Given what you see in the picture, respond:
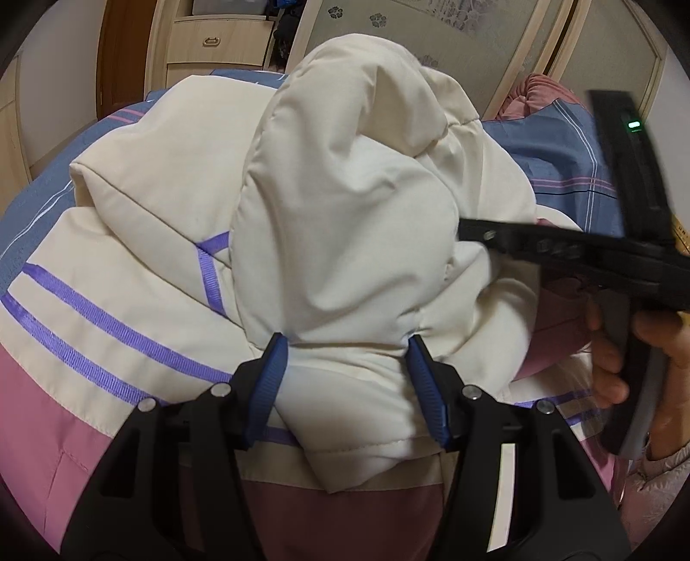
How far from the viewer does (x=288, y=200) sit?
9.8 centimetres

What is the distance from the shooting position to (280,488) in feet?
0.27

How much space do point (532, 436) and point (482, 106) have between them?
1.16m

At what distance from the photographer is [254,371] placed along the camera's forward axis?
87mm

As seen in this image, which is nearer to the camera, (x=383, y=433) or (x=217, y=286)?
(x=383, y=433)

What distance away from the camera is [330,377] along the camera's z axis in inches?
4.11

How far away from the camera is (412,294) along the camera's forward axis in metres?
0.11

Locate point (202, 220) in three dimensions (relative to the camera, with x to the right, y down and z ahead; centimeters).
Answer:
(-6.9, -2.6, 11.4)

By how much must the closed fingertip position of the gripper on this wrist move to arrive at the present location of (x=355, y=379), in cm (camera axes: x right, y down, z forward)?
(0.4, 0.8, -2.6)

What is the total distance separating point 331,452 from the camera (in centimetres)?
9.0

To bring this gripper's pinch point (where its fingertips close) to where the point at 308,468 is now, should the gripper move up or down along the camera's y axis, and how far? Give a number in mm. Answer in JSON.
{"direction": "down", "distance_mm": 49}

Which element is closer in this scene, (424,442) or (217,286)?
(424,442)

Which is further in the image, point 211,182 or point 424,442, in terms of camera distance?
point 211,182

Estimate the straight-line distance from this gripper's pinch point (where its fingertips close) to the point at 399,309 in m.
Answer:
0.04

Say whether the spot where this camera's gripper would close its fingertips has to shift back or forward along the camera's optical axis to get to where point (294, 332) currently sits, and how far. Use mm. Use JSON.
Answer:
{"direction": "back", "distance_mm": 22}

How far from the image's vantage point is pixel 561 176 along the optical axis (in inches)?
19.12

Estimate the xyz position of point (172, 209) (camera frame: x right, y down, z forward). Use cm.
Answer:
(-8.6, -3.2, 10.9)

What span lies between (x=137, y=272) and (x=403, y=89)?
0.524 feet

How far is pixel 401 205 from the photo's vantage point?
105 millimetres

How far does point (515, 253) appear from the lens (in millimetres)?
111

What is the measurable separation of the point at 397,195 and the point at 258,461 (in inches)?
4.93

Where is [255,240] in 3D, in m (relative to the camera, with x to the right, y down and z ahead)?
(-0.038, -0.015, 0.108)

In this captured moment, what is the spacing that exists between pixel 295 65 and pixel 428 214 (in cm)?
95.5

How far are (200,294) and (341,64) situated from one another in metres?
0.12

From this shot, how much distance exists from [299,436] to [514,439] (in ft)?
0.27
